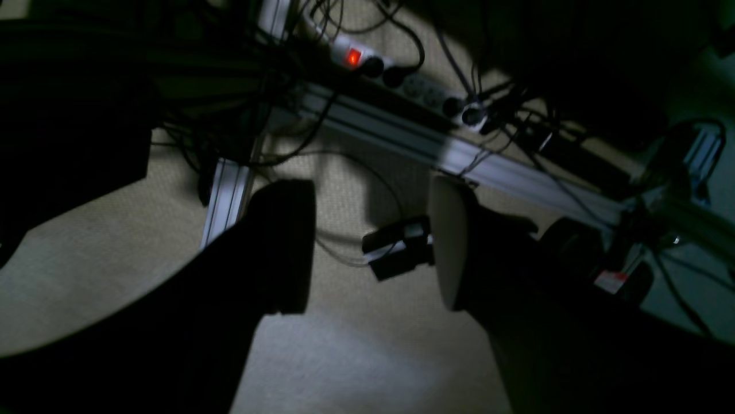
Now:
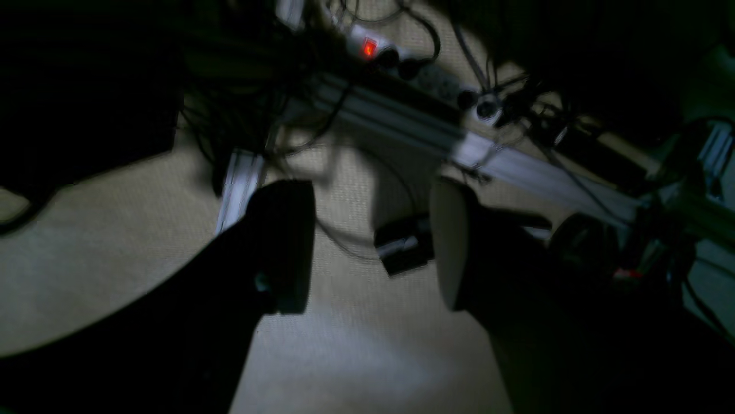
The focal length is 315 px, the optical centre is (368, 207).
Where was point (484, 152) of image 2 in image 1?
[471, 158]
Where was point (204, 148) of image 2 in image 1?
[189, 157]
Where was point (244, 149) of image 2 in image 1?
[229, 159]
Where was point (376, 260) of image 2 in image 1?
[364, 265]
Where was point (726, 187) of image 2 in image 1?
[713, 190]
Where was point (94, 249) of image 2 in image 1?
[81, 258]
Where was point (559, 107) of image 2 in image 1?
[544, 113]
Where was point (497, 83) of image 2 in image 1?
[482, 90]
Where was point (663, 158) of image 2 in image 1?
[647, 162]
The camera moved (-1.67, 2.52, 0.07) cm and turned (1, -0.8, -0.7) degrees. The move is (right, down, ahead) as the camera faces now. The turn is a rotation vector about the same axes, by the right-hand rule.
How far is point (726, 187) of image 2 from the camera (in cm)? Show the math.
In image 1: (713, 190)
Lens distortion: too large to triangulate
Estimated depth ~ 59.6 cm
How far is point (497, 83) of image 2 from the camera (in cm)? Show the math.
In image 1: (482, 90)
Lens distortion: small
Corrected for the turn = (482, 90) rotated by (-1, 0.8, 0.7) degrees = (488, 97)
Parallax in y = 97 - 83 = 14 px
Pixels from centre = 97 - 207 = -110 px
Depth = (focal length * move down - pixels from centre * move ahead) / parallax = (315 * 2.52 - (-110) * 0.07) / 14 = (793.8 - (-7.7)) / 14 = 801.5 / 14 = 57.2 cm
